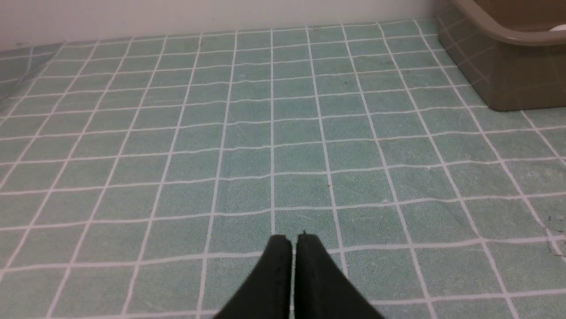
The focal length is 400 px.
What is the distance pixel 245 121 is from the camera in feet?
1.231

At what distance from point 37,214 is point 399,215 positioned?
0.860 ft

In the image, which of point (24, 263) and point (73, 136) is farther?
point (73, 136)

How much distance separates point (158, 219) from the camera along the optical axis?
28.7cm

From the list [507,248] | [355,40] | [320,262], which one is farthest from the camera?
[355,40]

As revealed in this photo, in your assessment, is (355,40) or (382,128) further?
(355,40)

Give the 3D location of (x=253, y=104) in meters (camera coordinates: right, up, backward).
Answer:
(-0.032, 0.060, -0.397)

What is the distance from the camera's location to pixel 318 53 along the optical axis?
1.562ft

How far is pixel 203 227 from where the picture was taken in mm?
281

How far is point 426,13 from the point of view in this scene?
0.544 meters

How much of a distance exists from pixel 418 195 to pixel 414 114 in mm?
108

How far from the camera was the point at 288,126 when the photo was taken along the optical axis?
1.208ft

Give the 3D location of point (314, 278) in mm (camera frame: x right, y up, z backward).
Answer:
(7, -25, -89)

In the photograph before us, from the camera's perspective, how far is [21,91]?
425 millimetres

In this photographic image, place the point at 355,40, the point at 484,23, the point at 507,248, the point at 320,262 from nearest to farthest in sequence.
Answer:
1. the point at 320,262
2. the point at 507,248
3. the point at 484,23
4. the point at 355,40

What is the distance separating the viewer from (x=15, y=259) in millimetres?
264

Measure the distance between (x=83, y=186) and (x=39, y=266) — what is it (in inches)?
2.87

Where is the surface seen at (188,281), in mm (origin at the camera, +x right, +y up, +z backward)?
(-60, -73, -250)

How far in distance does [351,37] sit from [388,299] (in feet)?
1.195

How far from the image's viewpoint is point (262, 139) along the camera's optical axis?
0.354 metres

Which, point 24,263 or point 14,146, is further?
point 14,146

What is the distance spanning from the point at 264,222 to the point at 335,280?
198 mm

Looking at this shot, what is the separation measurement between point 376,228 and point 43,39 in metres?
0.499
